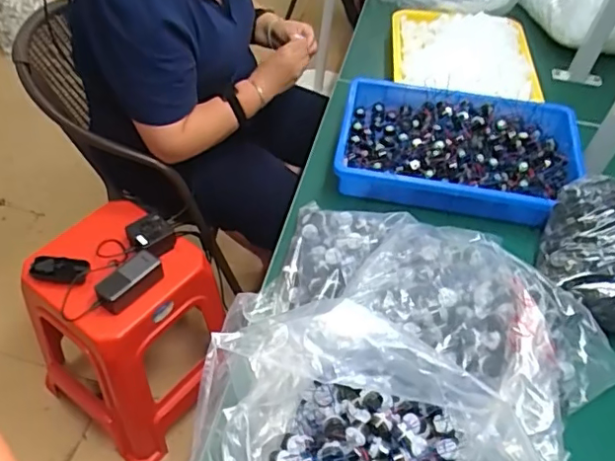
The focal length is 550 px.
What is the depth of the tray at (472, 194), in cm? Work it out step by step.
Edge pixels: (337, 138), (584, 171)
True size ≈ 39.7 cm
Apparent size = √((584 - 337)² + (171 - 138)²) = 249 px
Depth = focal length × true size / apparent size = 550 × 39.7 / 249 = 87.7 cm
